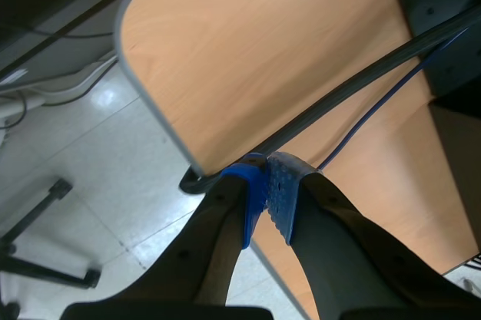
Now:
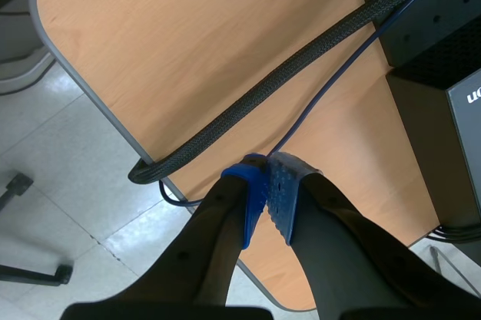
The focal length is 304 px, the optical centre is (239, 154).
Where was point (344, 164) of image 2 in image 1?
[383, 187]
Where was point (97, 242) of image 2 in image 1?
[126, 249]
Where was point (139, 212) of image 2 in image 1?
[167, 222]
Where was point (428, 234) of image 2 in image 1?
[466, 262]
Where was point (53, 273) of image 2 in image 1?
[82, 276]
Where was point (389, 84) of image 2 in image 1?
[431, 112]
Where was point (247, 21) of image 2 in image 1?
[300, 52]
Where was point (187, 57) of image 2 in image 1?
[244, 82]
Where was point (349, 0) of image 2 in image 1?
[395, 35]
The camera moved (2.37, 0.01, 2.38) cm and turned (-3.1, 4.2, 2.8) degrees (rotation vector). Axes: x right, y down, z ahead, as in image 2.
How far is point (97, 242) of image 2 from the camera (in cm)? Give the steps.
Match in image 1: (126, 249)
Lens distortion: small
Without the rotation = (126, 249) rotated by (3.1, -4.2, -2.8) degrees = (106, 240)
Parallax in x = 106 - 97 = 9 px, too small to triangulate
Depth by eye: about 111.6 cm
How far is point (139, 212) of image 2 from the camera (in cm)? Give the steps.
Match in image 1: (167, 222)
Lens distortion: small
Without the rotation = (167, 222) rotated by (3.1, -4.2, -2.8) degrees = (147, 210)
Parallax in x = 147 - 139 = 8 px, too small to triangulate
Depth by eye: about 109.3 cm
